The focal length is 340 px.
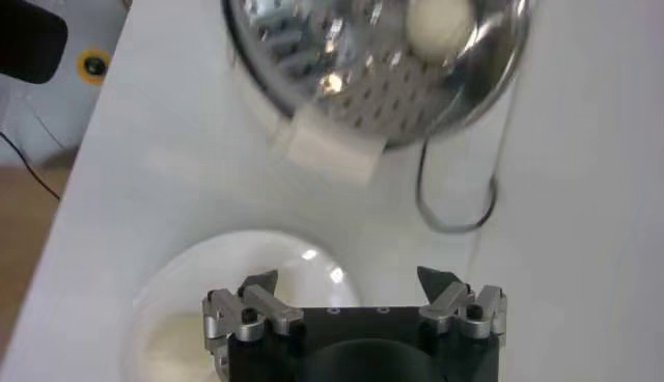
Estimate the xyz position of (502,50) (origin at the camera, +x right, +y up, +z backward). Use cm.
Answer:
(17.1, 14.9, -34.4)

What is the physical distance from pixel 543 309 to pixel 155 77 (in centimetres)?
59.7

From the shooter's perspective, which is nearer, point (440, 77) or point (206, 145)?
point (440, 77)

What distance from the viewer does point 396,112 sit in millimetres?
374

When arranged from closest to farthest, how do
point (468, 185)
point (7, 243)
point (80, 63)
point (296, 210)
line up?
point (296, 210) < point (468, 185) < point (80, 63) < point (7, 243)

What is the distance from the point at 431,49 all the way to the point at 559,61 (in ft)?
1.216

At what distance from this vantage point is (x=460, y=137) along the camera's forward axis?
576 millimetres

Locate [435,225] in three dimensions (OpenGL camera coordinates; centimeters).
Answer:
(16.5, -4.7, -56.2)

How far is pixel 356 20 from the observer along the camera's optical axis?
1.164 feet

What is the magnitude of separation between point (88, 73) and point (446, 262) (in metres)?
0.927

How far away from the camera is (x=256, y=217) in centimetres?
47.1

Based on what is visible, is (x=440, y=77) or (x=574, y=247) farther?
(x=574, y=247)

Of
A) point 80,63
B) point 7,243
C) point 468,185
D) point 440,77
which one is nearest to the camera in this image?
point 440,77

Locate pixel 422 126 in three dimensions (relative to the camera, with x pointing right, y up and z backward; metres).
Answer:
(0.097, 0.079, -0.378)

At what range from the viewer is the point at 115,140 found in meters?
0.414

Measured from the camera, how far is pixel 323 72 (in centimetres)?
34.5

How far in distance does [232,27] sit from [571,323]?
0.510m

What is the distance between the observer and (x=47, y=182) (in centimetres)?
101.6

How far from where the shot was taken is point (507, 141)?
1.988ft

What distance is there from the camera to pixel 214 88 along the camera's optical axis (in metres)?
0.450

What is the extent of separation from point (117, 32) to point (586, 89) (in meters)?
1.023

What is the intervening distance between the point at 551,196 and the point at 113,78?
617 millimetres

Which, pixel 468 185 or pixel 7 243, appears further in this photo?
pixel 7 243
